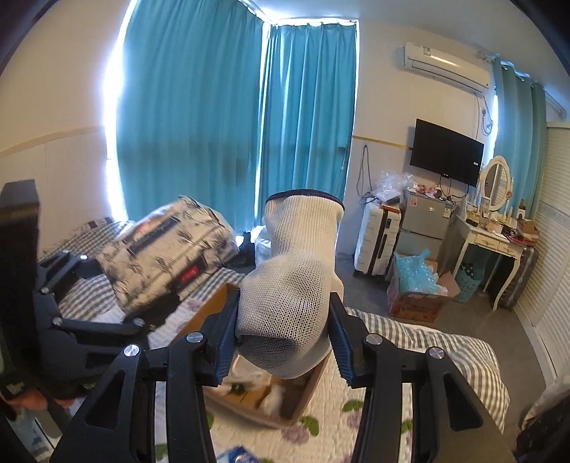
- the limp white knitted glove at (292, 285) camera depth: 9.9 centimeters
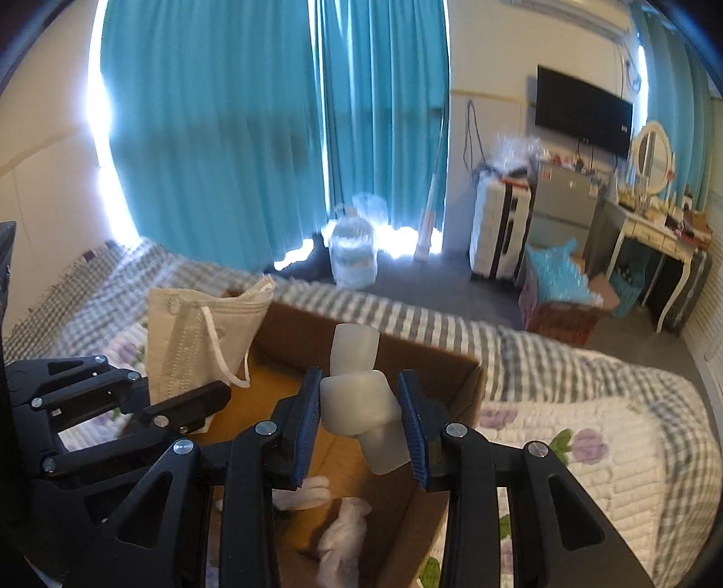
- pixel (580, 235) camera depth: 119.9 centimeters
